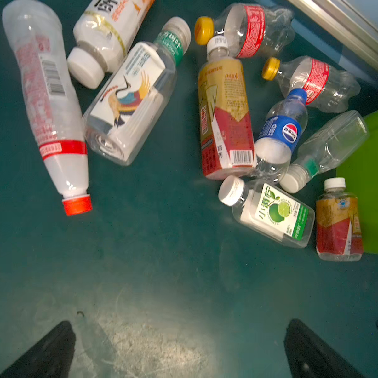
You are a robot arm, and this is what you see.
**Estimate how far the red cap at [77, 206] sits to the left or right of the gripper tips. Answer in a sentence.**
Centering the tool tip on the red cap at [77, 206] calls for a sideways translation of 5 in left.

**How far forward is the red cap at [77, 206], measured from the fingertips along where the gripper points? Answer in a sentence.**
Along where the gripper points, the separation between its tips and the red cap at [77, 206] is 6 in.

